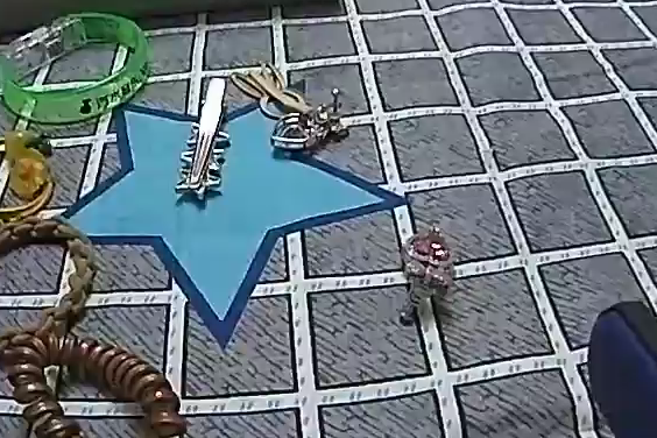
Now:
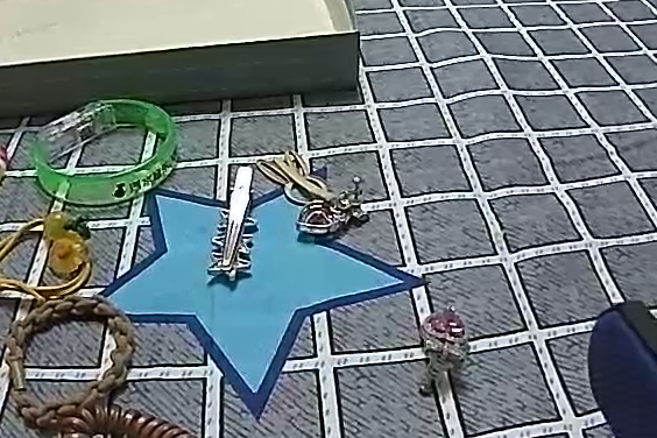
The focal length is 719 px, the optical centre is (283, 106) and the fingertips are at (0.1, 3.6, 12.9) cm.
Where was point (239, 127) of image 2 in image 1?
[214, 40]
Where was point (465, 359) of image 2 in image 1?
[450, 284]
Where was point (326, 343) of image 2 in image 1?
[300, 265]
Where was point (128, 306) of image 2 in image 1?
[90, 228]
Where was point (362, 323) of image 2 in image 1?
[340, 244]
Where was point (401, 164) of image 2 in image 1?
[384, 78]
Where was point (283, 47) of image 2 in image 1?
out of view
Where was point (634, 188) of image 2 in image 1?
[632, 107]
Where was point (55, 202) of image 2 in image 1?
[20, 120]
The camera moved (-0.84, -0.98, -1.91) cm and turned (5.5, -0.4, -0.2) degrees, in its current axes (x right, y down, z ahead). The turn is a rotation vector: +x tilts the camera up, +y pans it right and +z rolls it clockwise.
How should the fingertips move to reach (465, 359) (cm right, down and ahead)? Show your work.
Same point in image 1: (450, 284)
Lens distortion: too large to triangulate
Estimated depth ≈ 23.7 cm
Right of the camera ≈ 6.4 cm
Down from the camera ≈ 8.9 cm
From the fingertips = (right, down, depth) - fingertips = (6.4, 8.9, 23.7) - (0.1, 3.6, 12.9) = (6.3, 5.3, 10.8) cm
Would the fingertips close on that exact spot? no
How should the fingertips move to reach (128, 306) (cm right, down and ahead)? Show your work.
Same point in image 1: (90, 228)
Lens distortion: small
Corrected for the turn = (90, 228) rotated by (-5.5, 0.4, 0.2) degrees = (91, 299)
Disparity in x = 91 - 128 = -37 px
Pixels from centre = 91 - 283 = -192 px
Depth = (focal length * move right - pixels from centre * move ahead) / disparity = (719 * (-0.84) - (-192) * (-1.91)) / (-37) = (-603.96 - 366.72) / (-37) = -970.68 / (-37) = 26.2 cm
Right of the camera ≈ -5.9 cm
Down from the camera ≈ 7.6 cm
From the fingertips = (right, down, depth) - fingertips = (-5.9, 7.6, 26.2) - (0.1, 3.6, 12.9) = (-6.0, 4.0, 13.3) cm
Would the fingertips close on that exact spot? no
